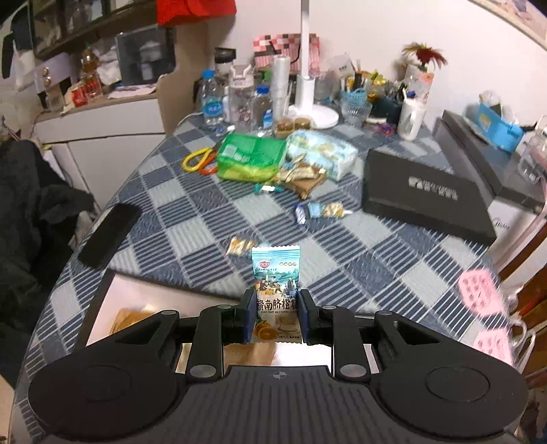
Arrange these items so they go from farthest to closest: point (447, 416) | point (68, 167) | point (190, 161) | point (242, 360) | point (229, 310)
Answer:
point (68, 167) → point (190, 161) → point (242, 360) → point (229, 310) → point (447, 416)

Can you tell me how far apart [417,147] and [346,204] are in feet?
1.359

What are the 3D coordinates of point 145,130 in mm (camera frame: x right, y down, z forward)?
(-485, -379, 782)

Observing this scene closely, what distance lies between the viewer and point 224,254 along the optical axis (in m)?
0.411

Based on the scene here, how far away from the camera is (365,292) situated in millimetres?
371

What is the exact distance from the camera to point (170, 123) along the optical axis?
784 mm

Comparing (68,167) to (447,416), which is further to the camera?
(68,167)

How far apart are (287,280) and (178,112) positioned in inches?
35.07

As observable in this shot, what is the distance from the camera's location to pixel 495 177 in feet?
1.733

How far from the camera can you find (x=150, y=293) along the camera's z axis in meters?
0.262

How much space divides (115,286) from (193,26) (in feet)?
3.099

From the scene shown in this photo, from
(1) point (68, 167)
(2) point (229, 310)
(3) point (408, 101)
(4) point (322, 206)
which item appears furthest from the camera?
(1) point (68, 167)

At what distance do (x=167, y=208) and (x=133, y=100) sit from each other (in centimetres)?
54.0

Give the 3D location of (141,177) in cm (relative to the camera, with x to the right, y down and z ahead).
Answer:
(-33.4, -14.0, 54.4)

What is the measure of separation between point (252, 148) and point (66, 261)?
55.6 centimetres

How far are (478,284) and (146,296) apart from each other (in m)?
0.551

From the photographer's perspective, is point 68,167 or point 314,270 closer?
point 314,270

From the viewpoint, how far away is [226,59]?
2.307 feet

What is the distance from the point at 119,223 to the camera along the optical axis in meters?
0.432

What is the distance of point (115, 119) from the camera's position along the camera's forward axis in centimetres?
74.7

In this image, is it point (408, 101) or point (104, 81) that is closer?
point (408, 101)

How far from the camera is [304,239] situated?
43.6 centimetres

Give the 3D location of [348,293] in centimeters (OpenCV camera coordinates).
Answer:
(10.3, 8.8, 36.9)
